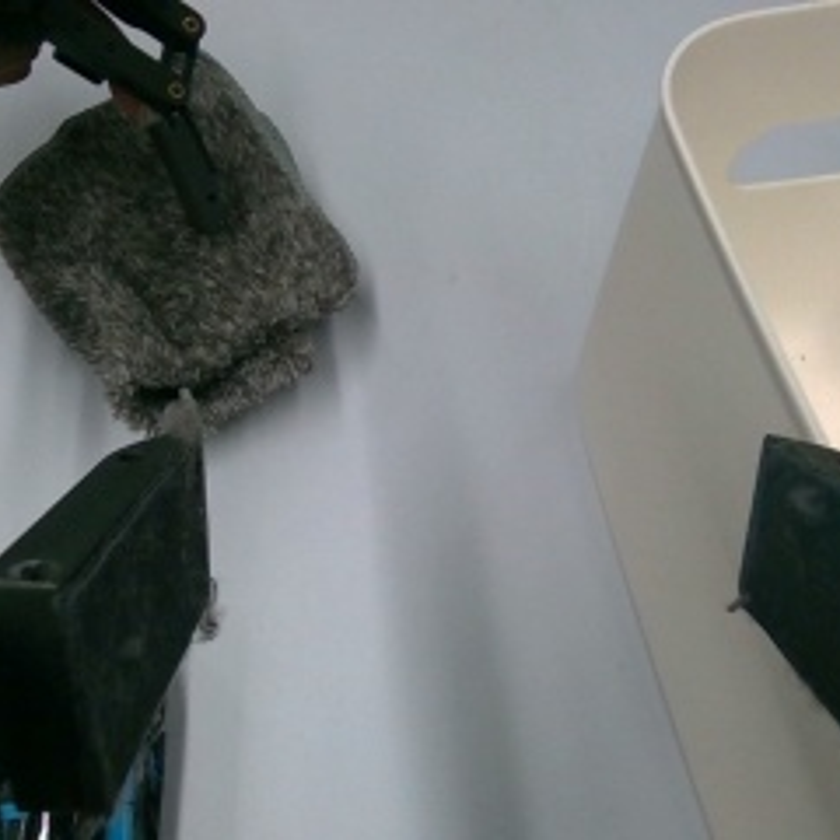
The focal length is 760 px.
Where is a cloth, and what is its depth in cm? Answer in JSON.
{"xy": [187, 309], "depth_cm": 29.3}
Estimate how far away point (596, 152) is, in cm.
37.9
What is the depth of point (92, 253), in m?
0.304
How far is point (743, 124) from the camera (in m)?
0.219
